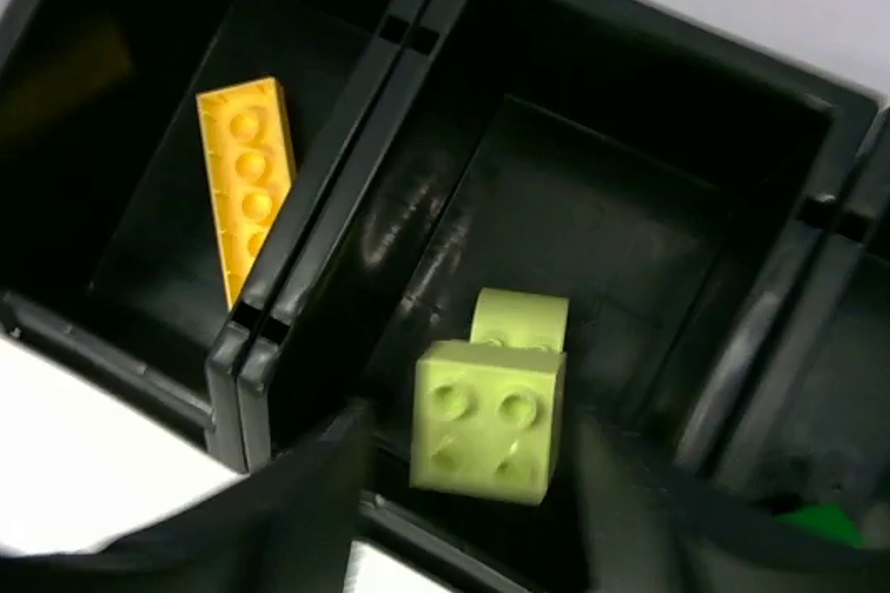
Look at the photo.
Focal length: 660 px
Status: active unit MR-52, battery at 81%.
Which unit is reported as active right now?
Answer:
The active unit is MR-52.
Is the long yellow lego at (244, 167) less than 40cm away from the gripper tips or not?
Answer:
Yes
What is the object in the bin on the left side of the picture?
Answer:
A yellow toy brick
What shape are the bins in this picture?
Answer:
Rectangular, open-topped boxes
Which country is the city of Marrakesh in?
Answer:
Marrakesh is in Morocco.
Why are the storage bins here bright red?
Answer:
They're actually black.
